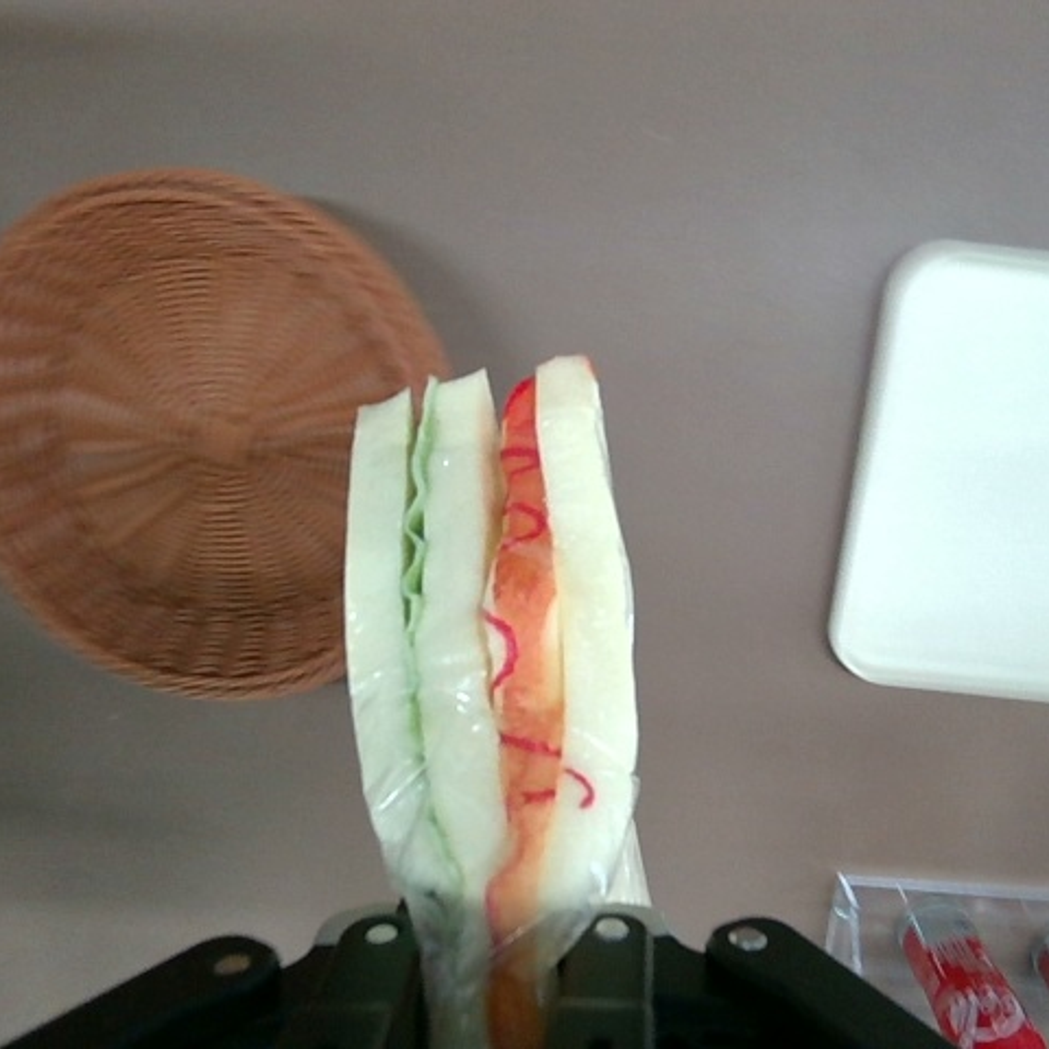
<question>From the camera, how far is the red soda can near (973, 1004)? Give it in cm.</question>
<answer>~51 centimeters</answer>
